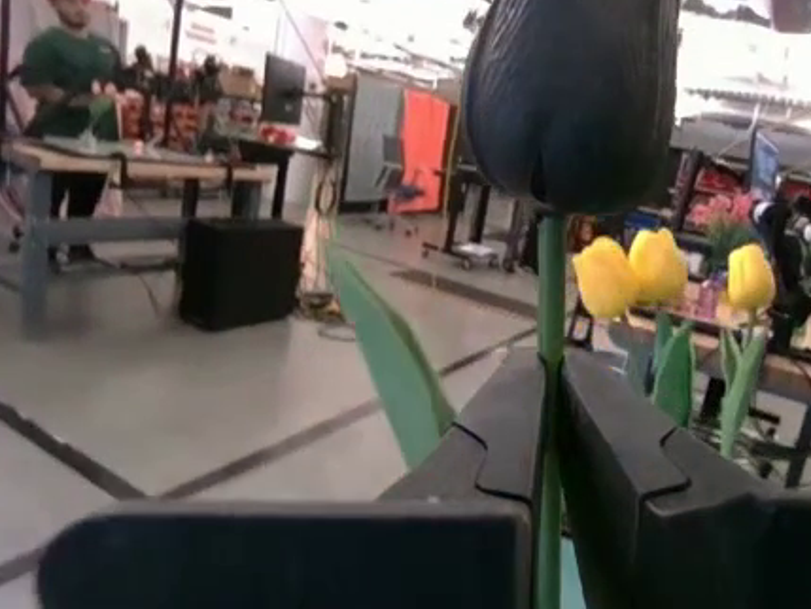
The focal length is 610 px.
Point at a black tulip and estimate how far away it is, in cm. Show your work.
Location: (571, 59)
Endpoints: (464, 71), (675, 71)
Span in pixels = 675 − 464 = 211 px
True span ≈ 3.3 cm
Depth = focal length × true span ÷ span in pixels = 610 × 3.3 ÷ 211 = 9.5 cm
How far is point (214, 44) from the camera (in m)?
4.49
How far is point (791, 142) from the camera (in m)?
4.58
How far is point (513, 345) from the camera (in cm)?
404.2
